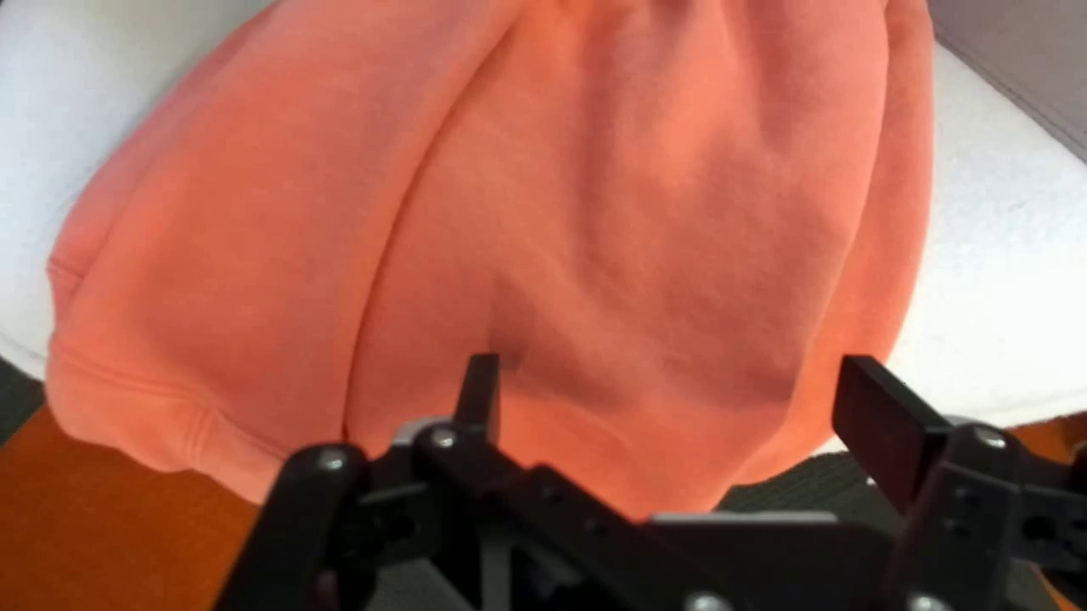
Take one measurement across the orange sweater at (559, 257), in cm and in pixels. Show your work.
True span ≈ 28.7 cm
Opposite edges: (53, 257), (918, 257)
Span in pixels = 918 − 53 = 865 px
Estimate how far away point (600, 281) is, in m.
0.17
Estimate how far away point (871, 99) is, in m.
0.20
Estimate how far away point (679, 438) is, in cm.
17.2
